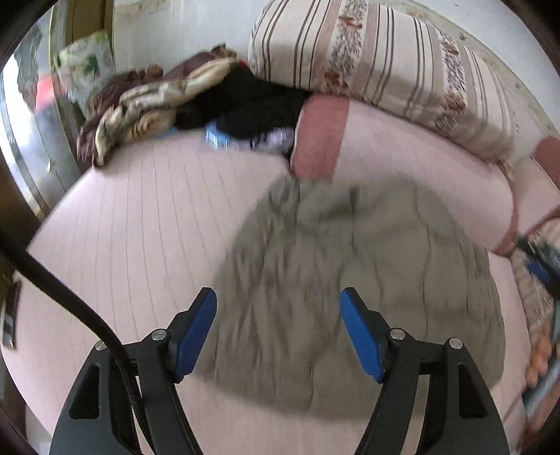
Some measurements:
| viewer distance to the spot at (418, 107) | 35.9 centimeters |
| distance between the spot at (331, 316) and the spot at (358, 111) | 44.7 centimeters |
| distance camera to the spot at (201, 383) | 20.9 centimeters |
| which nearer the spot at (193, 165) or the spot at (331, 316) | the spot at (331, 316) |
| depth of the spot at (410, 165) | 41.4 centimeters |
| sensor-to-spot at (322, 131) distance | 43.9 centimeters |
| the spot at (358, 111) camera range | 41.6 centimeters |
